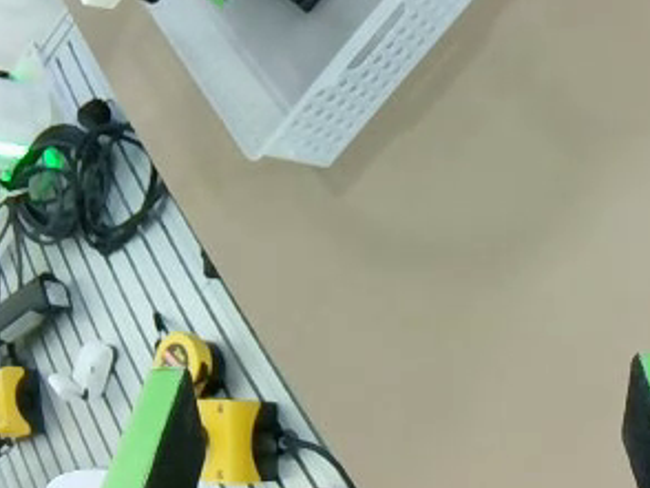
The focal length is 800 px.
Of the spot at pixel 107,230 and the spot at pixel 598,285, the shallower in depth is the spot at pixel 598,285.
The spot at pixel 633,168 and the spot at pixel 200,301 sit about 0.493 m from each other.
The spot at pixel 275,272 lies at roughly 0.565 m from the camera.
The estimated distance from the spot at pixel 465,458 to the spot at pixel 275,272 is 0.191 m.
